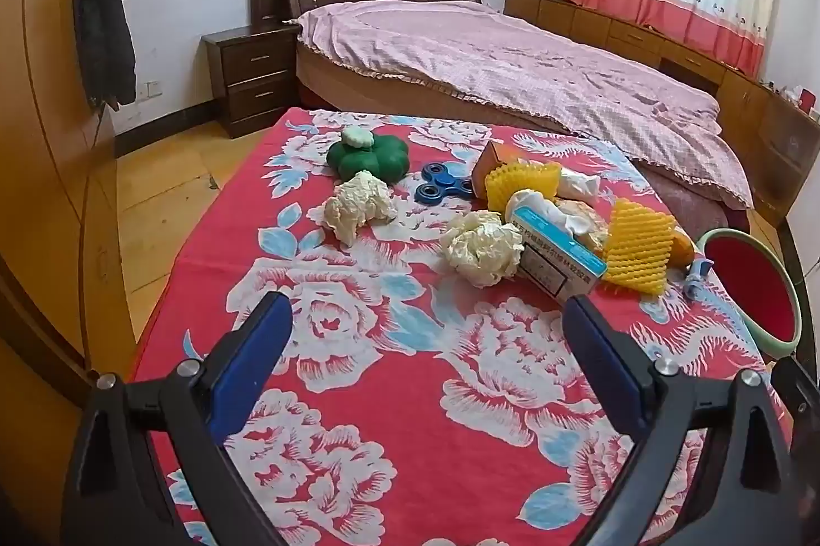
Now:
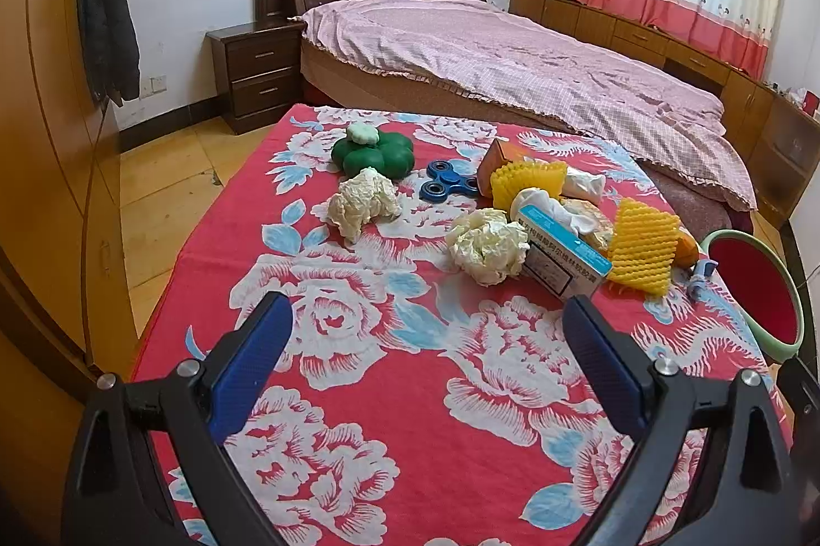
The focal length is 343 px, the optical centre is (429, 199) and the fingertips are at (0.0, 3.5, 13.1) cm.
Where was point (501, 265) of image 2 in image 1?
[496, 267]
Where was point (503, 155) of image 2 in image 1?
[497, 157]
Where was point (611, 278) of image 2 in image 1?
[606, 278]
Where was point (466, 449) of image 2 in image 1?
[462, 450]
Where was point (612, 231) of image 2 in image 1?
[607, 232]
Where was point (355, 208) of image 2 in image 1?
[350, 211]
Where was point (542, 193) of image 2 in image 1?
[537, 195]
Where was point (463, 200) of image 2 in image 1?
[457, 202]
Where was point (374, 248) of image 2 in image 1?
[369, 251]
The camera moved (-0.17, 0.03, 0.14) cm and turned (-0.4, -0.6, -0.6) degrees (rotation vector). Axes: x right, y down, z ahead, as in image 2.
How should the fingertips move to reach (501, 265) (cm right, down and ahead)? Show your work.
In image 1: (496, 267)
Lens distortion: small
Without the rotation = (496, 267) rotated by (0.4, 0.6, 0.6) degrees = (499, 265)
Disparity in x = 499 − 501 = -2 px, too small to triangulate
Depth ≈ 24.6 cm
Right of the camera ≈ 5.3 cm
Down from the camera ≈ 4.9 cm
Offset = (right, down, depth) − fingertips = (5.3, 4.9, 24.6) − (0.0, 3.5, 13.1) = (5.3, 1.4, 11.5) cm
Is that point where the fingertips would close? no
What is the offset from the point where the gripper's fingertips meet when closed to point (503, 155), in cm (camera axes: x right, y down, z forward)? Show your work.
In image 1: (497, 157)
Lens distortion: small
Without the rotation = (497, 157) rotated by (0.4, 0.6, 0.6) degrees = (501, 155)
Disparity in x = 501 − 503 = -2 px, too small to triangulate
Depth ≈ 32.2 cm
Right of the camera ≈ 7.1 cm
Down from the camera ≈ -4.2 cm
Offset = (right, down, depth) − fingertips = (7.1, -4.2, 32.2) − (0.0, 3.5, 13.1) = (7.1, -7.7, 19.1) cm
Is that point where the fingertips would close? no
